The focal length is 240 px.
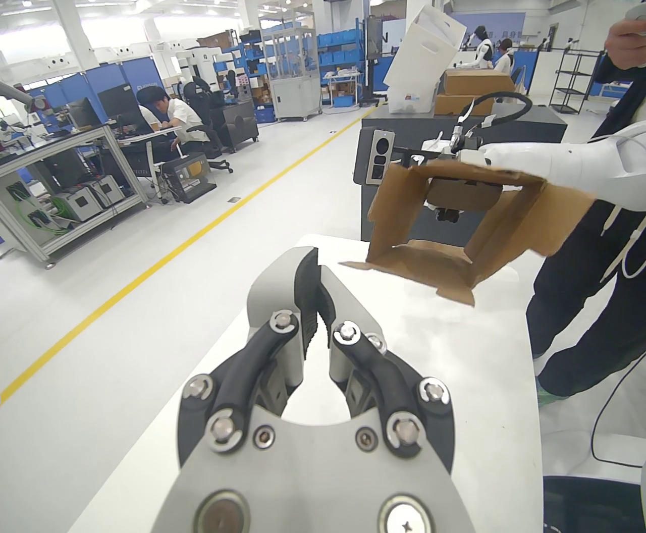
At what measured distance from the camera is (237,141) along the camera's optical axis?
13.041 ft

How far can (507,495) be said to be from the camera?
28.3 cm

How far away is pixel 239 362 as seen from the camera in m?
0.075

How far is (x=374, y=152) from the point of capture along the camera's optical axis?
283 mm

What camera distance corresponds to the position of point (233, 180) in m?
3.068

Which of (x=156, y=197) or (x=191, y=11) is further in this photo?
(x=191, y=11)

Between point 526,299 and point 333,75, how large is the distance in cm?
632.9

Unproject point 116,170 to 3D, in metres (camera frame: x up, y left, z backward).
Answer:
(1.095, 2.183, -2.535)

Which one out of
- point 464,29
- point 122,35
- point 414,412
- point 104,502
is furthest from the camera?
point 122,35

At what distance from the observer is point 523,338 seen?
1.450ft

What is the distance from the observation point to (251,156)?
3.763m

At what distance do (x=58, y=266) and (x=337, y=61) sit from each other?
633.8 cm

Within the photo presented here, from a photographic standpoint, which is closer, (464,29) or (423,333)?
(423,333)

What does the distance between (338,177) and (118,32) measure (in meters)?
6.310

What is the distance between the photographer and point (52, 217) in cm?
207.2

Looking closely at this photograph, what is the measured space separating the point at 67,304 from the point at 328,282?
7.938ft

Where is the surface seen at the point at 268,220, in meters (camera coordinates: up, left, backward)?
(0.454, 0.423, -2.215)
